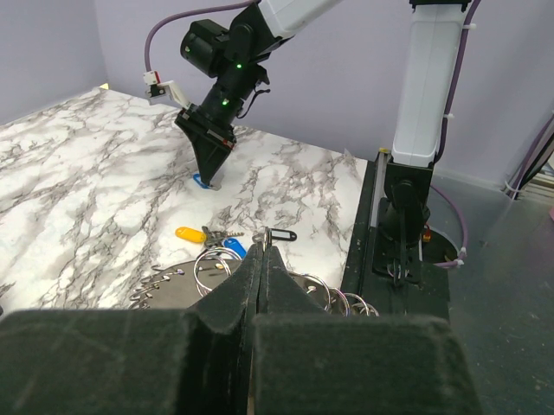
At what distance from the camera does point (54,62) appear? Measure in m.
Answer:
Looks like 0.743 m.
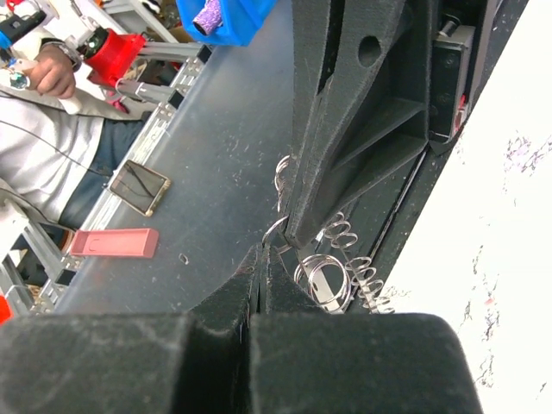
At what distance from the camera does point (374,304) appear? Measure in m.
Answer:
Looks like 0.351 m.
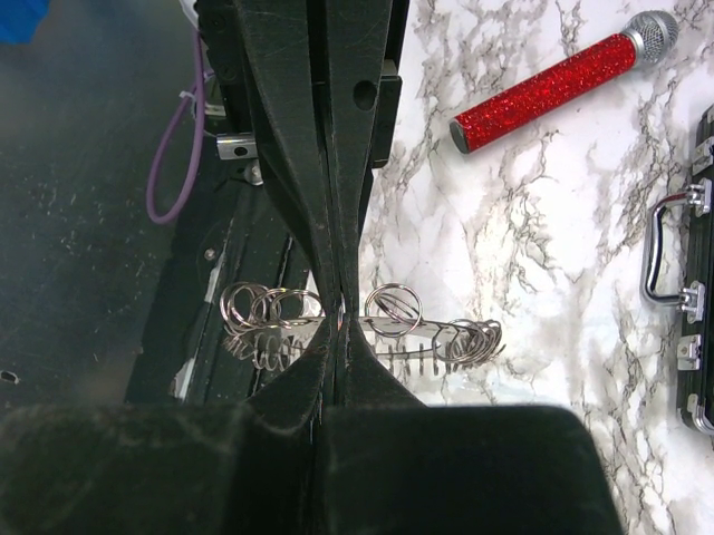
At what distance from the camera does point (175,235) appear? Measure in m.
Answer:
Looks like 0.466 m.
